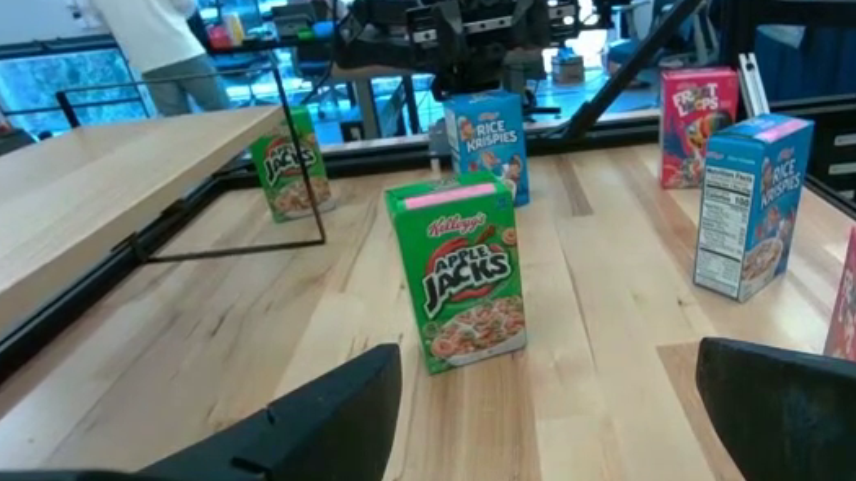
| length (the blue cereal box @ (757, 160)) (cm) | 13.3 |
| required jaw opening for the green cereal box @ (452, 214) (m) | 0.071 |
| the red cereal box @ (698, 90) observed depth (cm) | 54.5 |
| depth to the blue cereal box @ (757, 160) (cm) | 34.4 |
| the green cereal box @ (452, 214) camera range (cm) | 31.2 |
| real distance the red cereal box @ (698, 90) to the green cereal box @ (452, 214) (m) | 0.365 |
